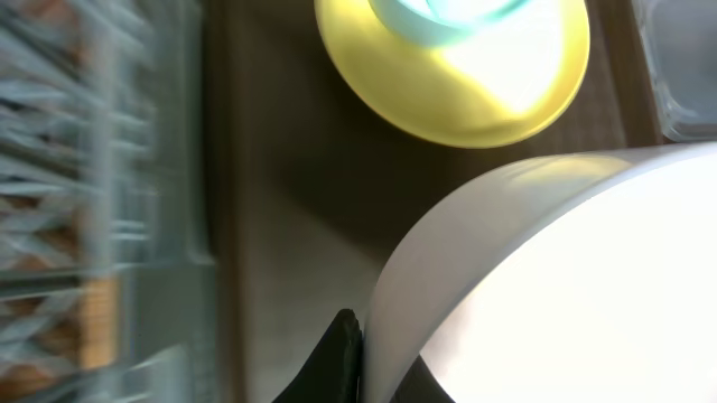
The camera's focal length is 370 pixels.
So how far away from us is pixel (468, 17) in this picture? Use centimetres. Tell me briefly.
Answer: I'd say 22 cm.
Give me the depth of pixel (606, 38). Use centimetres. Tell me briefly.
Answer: About 27 cm.
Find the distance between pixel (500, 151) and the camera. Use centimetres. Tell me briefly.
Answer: 24 cm from the camera.
